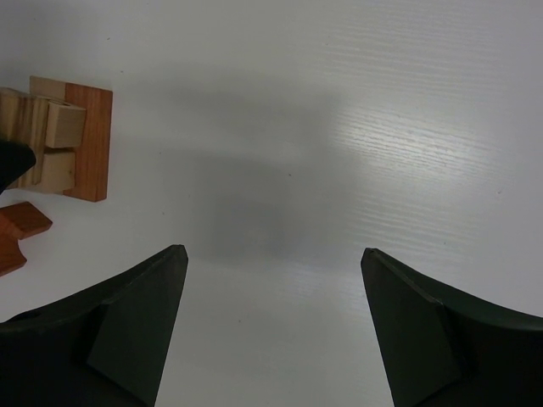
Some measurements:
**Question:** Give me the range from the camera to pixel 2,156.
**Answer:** 193 mm

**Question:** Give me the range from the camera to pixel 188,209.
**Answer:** 274 mm

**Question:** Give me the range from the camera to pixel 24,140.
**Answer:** 210 mm

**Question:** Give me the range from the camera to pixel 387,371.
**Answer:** 116 mm

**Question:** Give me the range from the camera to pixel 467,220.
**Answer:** 248 mm

